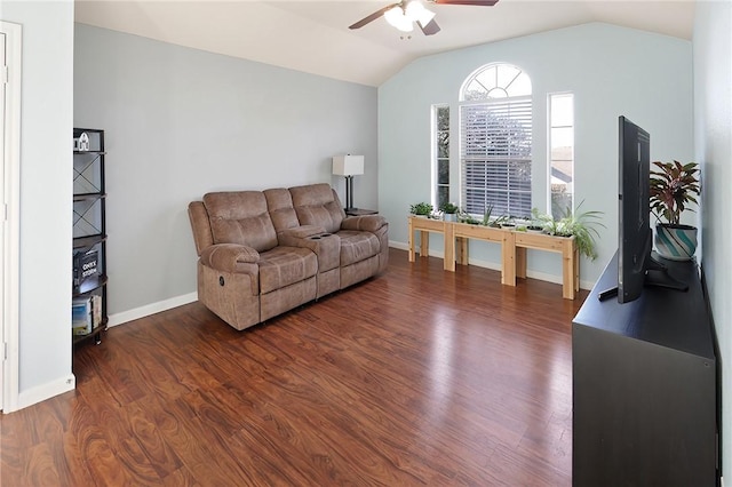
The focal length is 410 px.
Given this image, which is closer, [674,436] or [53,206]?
[674,436]

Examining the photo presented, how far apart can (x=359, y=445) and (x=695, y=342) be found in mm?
1481

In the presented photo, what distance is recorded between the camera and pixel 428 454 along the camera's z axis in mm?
1978

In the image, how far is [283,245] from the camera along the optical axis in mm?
4348

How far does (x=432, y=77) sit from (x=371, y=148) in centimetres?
136

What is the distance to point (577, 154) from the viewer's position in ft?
14.6

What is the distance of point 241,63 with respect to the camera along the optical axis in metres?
4.39

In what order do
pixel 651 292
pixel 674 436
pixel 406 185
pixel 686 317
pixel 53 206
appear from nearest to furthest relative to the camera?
1. pixel 674 436
2. pixel 686 317
3. pixel 651 292
4. pixel 53 206
5. pixel 406 185

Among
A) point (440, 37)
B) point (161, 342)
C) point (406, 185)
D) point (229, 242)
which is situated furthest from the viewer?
point (406, 185)

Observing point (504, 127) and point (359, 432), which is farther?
point (504, 127)

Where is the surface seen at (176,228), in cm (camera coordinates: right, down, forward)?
(-184, -15, 400)

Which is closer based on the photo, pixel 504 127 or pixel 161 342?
pixel 161 342

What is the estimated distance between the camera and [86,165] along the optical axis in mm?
3297

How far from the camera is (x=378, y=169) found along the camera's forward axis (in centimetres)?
652

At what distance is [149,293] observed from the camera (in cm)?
382

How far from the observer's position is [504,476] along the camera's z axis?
1.83 metres

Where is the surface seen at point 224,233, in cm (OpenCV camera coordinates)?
(-133, -9, 387)

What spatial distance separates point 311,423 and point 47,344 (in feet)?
5.45

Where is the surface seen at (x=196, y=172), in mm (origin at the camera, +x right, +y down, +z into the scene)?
(-1692, -712, 4098)

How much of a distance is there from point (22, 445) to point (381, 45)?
16.5 feet

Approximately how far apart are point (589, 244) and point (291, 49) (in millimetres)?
3816

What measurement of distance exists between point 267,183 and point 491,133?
288 centimetres

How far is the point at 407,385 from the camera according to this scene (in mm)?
2590
